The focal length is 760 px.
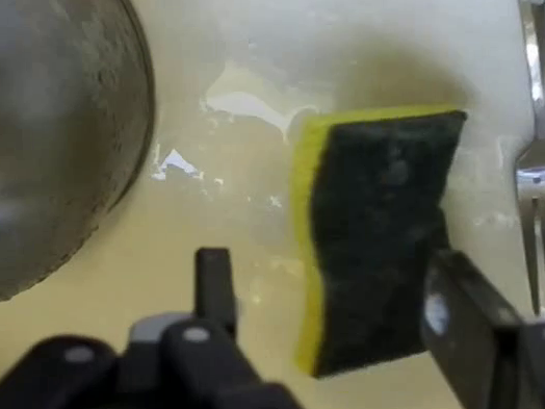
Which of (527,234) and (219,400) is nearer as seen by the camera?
(219,400)

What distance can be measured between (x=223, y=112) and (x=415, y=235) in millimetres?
109

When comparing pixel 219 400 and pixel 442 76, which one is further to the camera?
pixel 442 76

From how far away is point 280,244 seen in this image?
15.42 inches

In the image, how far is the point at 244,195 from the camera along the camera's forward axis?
1.258 ft

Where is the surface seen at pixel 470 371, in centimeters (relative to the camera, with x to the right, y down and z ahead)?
(3.7, 3.2, 14.9)

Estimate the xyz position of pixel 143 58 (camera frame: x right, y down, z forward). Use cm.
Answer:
(-6.2, -6.9, 35.8)

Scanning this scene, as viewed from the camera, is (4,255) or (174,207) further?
(174,207)

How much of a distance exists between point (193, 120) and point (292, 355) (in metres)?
0.142

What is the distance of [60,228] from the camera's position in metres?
0.313

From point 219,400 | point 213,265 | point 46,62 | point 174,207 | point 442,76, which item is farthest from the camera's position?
point 174,207

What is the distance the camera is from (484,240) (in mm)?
363

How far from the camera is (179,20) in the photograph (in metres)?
0.352

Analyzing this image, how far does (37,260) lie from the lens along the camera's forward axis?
315mm

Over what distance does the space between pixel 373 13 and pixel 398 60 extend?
2.3 centimetres

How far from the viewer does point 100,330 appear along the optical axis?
449 mm

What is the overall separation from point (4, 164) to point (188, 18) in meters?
0.116

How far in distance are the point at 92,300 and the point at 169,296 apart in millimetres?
51

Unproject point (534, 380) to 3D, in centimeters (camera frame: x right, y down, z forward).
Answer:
(3.8, 2.6, 11.7)

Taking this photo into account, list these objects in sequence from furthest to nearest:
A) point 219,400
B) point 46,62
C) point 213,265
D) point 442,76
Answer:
1. point 442,76
2. point 46,62
3. point 213,265
4. point 219,400

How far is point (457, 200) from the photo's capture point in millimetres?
358

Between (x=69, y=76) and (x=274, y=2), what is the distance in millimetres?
98

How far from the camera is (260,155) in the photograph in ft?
1.222
